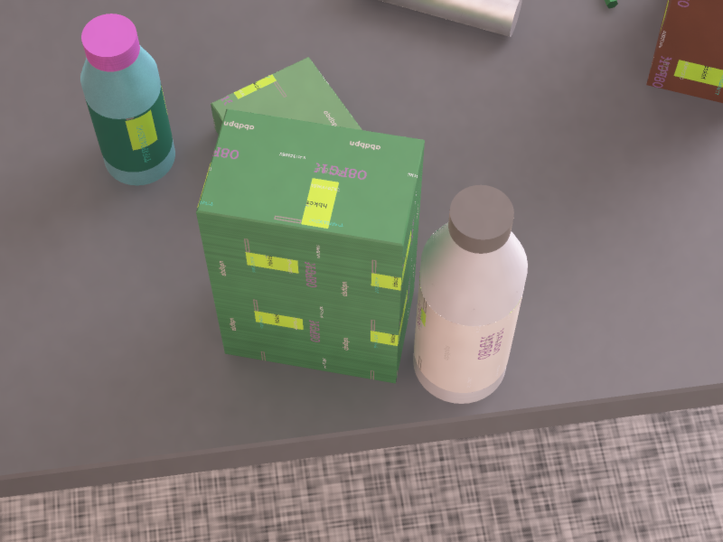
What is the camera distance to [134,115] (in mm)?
771

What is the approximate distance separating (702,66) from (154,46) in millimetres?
349

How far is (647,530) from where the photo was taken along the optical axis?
1421 millimetres

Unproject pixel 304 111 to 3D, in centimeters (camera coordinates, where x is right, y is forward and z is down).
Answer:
(-3.5, 82.4, -9.7)

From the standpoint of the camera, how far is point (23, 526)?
142.3 cm

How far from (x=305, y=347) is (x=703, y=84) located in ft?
1.019

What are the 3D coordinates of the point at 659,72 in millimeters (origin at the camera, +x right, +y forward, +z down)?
(188, 854, -125)

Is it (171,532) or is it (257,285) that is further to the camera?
(171,532)

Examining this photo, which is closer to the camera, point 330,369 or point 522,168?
point 330,369

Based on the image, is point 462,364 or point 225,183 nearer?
point 225,183

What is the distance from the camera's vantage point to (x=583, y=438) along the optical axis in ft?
4.827

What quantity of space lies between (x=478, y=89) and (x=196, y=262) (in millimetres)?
214

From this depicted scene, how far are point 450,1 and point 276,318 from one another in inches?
10.63

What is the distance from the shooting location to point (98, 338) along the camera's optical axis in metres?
0.781

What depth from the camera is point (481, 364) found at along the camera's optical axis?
2.357 feet

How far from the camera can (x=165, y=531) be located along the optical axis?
1421mm

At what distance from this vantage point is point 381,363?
29.42 inches

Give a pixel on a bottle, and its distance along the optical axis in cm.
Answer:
[126, 102], 76.0 cm
